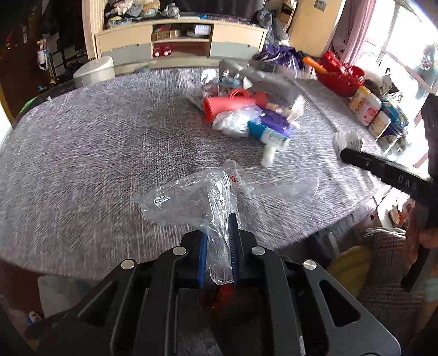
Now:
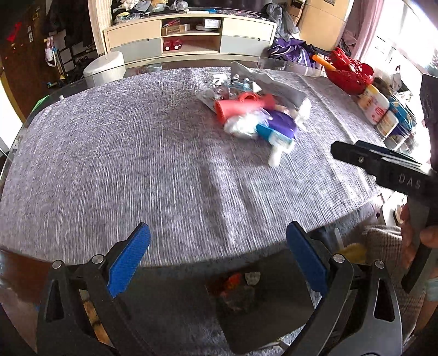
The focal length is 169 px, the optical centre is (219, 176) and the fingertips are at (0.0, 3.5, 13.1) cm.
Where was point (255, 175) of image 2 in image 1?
[248, 176]
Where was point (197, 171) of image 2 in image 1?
[183, 171]
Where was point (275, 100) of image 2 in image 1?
[266, 99]
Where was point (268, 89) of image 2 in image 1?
[259, 86]
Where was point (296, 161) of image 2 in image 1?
[290, 160]
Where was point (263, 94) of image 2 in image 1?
[253, 92]
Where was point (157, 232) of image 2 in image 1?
[138, 240]
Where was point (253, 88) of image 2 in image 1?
[243, 85]
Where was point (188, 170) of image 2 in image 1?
[173, 171]
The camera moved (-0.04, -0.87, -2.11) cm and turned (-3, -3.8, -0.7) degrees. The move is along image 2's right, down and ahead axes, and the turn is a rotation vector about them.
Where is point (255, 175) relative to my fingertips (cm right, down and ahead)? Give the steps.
Same point in image 1: (248, 176)
Lens distortion: small
Without the rotation = (248, 176) rotated by (3, 3.8, 0.7) degrees = (260, 168)
Parallax in y = 168 - 175 = -7 px, too small to triangulate
Depth by eye: about 20.5 cm
Right of the camera = (x - centre x) * depth / focal length = (255 - 219) * 20.5 / 169 = 4.4 cm
Down from the camera = (y - centre y) * depth / focal length = (175 - 176) * 20.5 / 169 = -0.1 cm
From the fingertips = (right, down, depth) - fingertips = (4.4, -0.1, 20.5) - (0.0, 3.5, 13.1) = (4.4, -3.6, 7.4) cm
Is that point where the fingertips would close? no
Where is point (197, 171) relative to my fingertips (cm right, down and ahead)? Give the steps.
Same point in image 1: (183, 171)
Lens distortion: small
Without the rotation = (183, 171) rotated by (3, 3.8, 0.7) degrees = (195, 162)
Parallax in y = 162 - 171 = -9 px, too small to triangulate
Depth by eye: about 19.9 cm
Right of the camera = (x - centre x) * depth / focal length = (197 - 219) * 19.9 / 169 = -2.6 cm
Down from the camera = (y - centre y) * depth / focal length = (171 - 176) * 19.9 / 169 = -0.6 cm
From the fingertips = (right, down, depth) - fingertips = (-2.6, -0.6, 19.9) - (0.0, 3.5, 13.1) = (-2.6, -4.1, 6.8) cm
Is that point where the fingertips would close? no
